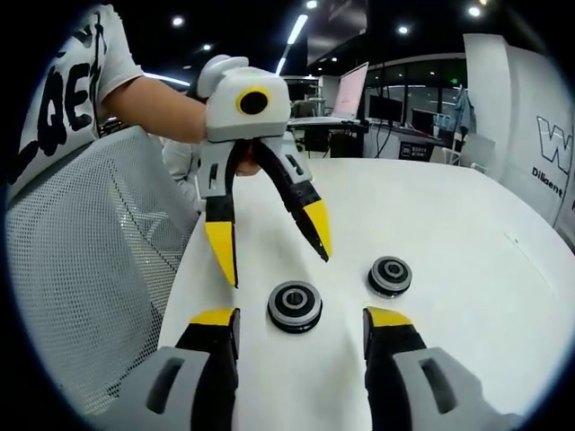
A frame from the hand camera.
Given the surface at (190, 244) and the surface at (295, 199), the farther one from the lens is the surface at (190, 244).
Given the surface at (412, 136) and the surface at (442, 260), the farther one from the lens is the surface at (412, 136).
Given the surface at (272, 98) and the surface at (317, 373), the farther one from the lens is the surface at (272, 98).
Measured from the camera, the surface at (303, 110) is 353.6 centimetres away.
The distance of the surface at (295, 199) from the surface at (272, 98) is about 8.9 centimetres.
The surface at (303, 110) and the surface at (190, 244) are 406.5 centimetres apart.
